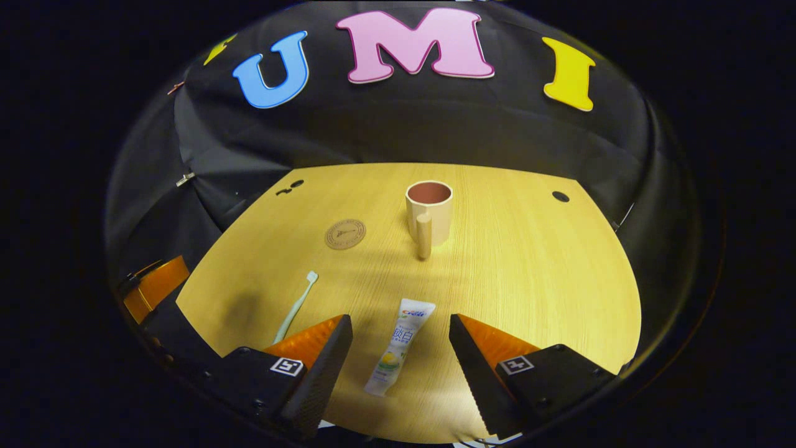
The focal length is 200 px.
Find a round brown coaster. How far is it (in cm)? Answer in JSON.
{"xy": [345, 233], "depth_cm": 43.0}
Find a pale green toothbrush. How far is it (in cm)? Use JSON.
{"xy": [297, 305], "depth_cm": 29.4}
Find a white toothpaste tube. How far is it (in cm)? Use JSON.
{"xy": [398, 355], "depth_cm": 21.6}
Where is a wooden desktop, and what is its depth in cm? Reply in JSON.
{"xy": [529, 274], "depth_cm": 28.4}
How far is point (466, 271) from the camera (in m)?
0.315
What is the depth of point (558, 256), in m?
0.296
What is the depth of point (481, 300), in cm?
26.9
